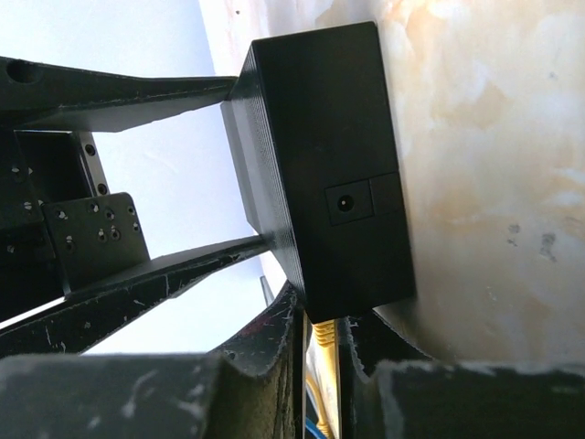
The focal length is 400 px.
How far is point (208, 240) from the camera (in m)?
0.655
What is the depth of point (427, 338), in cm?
10.4
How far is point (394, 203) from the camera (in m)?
0.096
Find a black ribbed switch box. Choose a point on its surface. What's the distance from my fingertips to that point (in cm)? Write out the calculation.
Where the fingertips would meet: at (323, 276), depth ≈ 14.9 cm
Black ribbed switch box: at (305, 109), depth ≈ 8.8 cm
Ahead = object depth - fingertip depth = 8.8 - 14.9 = -6.1 cm
Right of the fingertips ≈ -0.2 cm
Down from the fingertips ≈ -4.6 cm
Straight-line distance = sqrt(ahead^2 + right^2 + down^2) = sqrt((-6.1)^2 + (-0.2)^2 + (-4.6)^2) = 7.6 cm
